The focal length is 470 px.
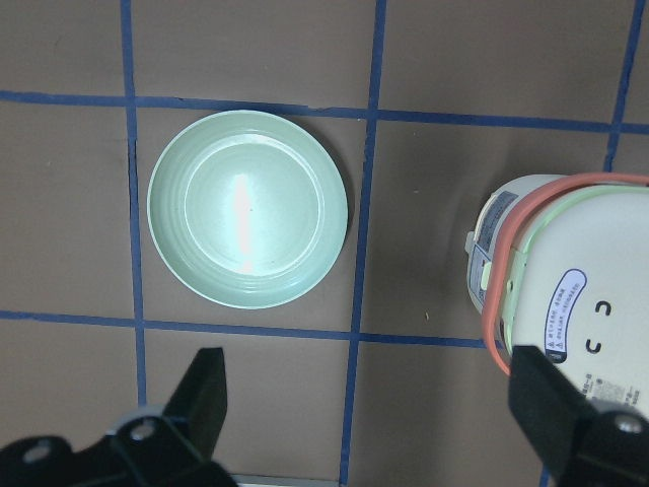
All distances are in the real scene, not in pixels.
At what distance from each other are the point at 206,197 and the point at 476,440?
1.327 feet

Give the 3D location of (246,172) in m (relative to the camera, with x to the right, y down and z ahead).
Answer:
(-0.085, -0.072, 0.483)

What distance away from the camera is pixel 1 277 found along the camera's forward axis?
51.2 centimetres

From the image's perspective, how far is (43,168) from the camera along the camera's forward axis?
19.30 inches

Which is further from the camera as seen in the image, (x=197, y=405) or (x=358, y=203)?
(x=358, y=203)

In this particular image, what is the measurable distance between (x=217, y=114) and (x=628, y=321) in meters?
0.39

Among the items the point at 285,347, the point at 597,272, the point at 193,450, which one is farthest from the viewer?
the point at 285,347

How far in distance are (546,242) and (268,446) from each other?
1.280ft

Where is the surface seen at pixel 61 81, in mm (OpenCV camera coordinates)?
(-271, -163, 474)

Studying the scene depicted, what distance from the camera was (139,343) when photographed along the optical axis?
1.715ft

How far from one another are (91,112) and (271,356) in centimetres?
31.9

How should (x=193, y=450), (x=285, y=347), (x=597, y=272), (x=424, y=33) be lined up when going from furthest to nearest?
(x=285, y=347) → (x=424, y=33) → (x=597, y=272) → (x=193, y=450)

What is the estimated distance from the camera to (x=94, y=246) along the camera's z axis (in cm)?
50.4

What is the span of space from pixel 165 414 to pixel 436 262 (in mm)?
418

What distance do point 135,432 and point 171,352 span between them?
45.2 cm

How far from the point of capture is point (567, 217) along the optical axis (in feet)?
1.03

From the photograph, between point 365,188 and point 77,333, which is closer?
point 365,188

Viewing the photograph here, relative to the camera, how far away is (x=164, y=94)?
47.4 cm

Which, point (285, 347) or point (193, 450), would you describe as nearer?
point (193, 450)

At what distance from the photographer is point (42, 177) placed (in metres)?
0.49

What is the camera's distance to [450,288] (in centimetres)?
50.3

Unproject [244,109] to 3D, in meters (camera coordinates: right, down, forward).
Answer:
(-0.085, -0.135, 0.475)

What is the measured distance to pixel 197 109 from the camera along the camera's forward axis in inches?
18.74
